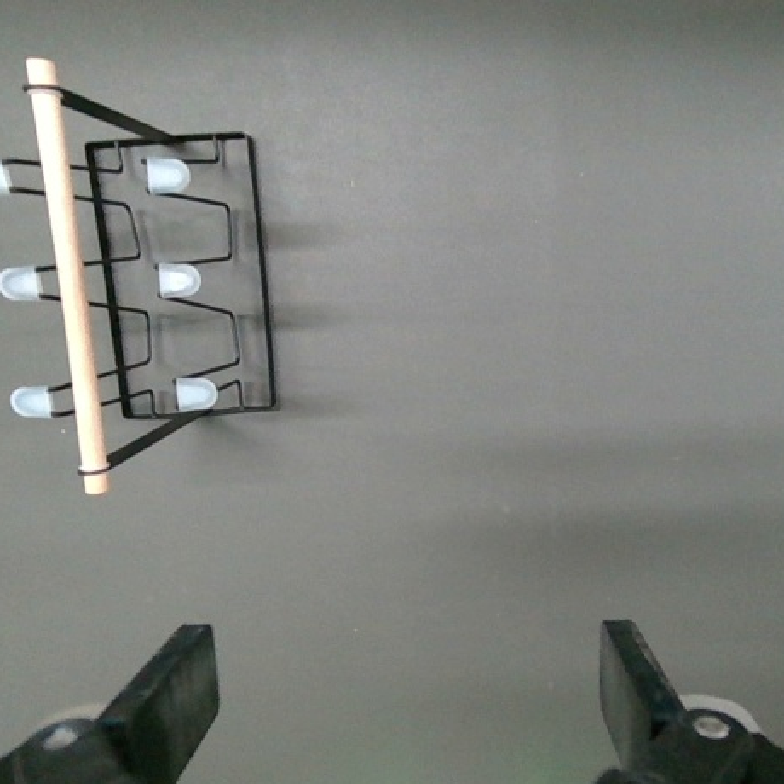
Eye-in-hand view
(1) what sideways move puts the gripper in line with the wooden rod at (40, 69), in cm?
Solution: left: 19.5
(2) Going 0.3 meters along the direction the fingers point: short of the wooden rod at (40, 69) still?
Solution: no
